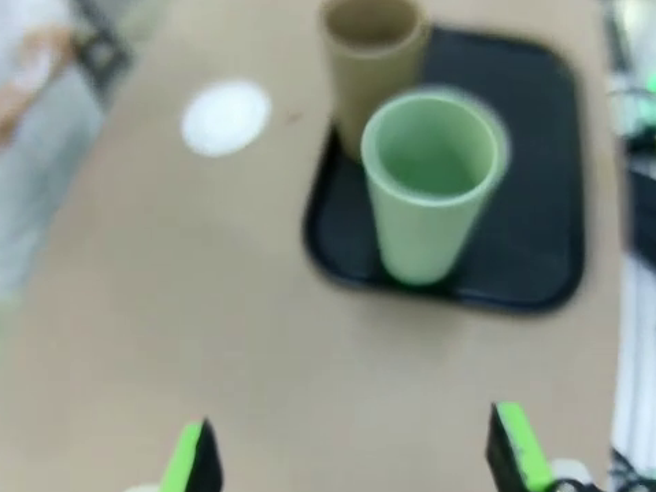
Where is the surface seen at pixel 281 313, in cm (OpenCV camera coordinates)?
(-4.1, 5.9, 43.6)

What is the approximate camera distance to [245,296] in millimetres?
444

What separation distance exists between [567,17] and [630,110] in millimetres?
211

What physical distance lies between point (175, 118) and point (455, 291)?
14.19 inches

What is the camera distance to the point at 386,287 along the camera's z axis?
1.421 feet

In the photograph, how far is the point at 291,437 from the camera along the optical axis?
0.39 meters

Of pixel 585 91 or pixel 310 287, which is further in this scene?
pixel 585 91

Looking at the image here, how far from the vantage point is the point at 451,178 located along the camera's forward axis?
15.25 inches

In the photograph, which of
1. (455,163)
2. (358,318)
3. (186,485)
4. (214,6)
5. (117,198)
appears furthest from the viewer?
(214,6)

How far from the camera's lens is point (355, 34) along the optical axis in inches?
16.42

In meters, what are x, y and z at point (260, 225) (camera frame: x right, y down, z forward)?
(-0.064, -0.020, 0.474)

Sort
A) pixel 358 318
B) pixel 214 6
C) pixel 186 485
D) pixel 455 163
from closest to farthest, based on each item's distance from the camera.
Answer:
pixel 186 485, pixel 455 163, pixel 358 318, pixel 214 6

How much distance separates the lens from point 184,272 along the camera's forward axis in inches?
18.14

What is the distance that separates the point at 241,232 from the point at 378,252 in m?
0.13

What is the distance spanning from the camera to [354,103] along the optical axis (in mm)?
408

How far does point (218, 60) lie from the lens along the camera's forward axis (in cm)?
57.9

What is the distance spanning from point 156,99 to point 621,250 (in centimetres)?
53.7

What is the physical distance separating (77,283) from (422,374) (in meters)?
0.35

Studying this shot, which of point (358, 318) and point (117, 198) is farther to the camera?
point (117, 198)

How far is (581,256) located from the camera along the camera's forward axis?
16.41 inches

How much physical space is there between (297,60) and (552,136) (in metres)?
0.30

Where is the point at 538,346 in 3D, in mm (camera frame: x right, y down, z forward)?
(182, 85, 400)

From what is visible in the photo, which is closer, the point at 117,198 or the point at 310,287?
the point at 310,287
